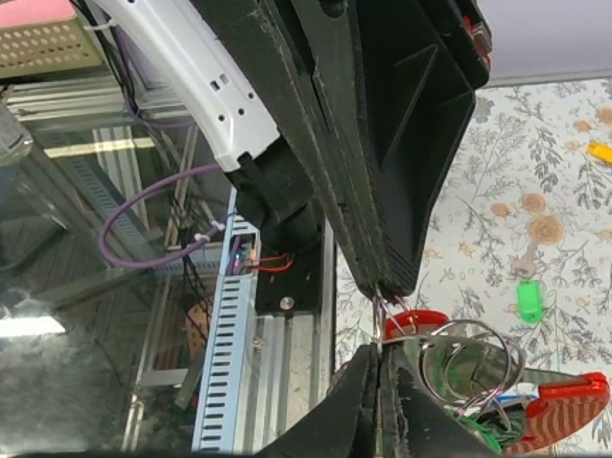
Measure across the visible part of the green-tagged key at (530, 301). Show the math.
Actual size ≈ 4.6 cm
Edge pixels: (530, 280), (530, 323)
Size in pixels = 323 − 280 = 43 px
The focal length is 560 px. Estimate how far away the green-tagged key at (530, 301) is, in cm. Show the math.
Distance = focal length × actual size ÷ size in pixels = 560 × 4.6 ÷ 43 = 59.9 cm
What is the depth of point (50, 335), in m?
0.596
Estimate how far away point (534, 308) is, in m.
0.558
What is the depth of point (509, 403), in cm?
16.1
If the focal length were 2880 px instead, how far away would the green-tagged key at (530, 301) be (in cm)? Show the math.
Distance = focal length × actual size ÷ size in pixels = 2880 × 4.6 ÷ 43 = 308.1 cm
